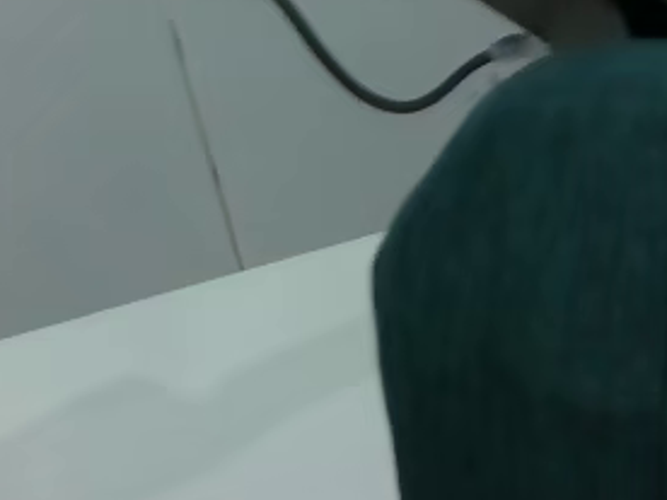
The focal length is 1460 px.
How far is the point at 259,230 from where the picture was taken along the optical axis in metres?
1.457

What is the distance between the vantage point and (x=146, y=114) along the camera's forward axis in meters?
1.404

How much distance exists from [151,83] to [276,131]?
130 mm

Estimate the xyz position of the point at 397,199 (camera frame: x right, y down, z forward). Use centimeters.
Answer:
(6.3, -5.0, 145.3)

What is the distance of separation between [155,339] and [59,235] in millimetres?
739

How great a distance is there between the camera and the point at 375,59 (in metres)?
1.400

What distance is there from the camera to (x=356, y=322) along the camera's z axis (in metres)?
0.712

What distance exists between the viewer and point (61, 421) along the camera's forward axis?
67.1 centimetres

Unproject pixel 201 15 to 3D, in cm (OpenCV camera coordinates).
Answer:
(-12.4, -22.0, 137.2)

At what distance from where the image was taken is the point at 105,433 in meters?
0.654

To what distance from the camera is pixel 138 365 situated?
0.708 metres

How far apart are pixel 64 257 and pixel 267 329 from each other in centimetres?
77.2

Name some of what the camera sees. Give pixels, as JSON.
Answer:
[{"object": "bag", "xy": [583, 416]}]

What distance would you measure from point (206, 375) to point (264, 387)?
0.116 feet

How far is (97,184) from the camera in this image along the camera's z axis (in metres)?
1.427
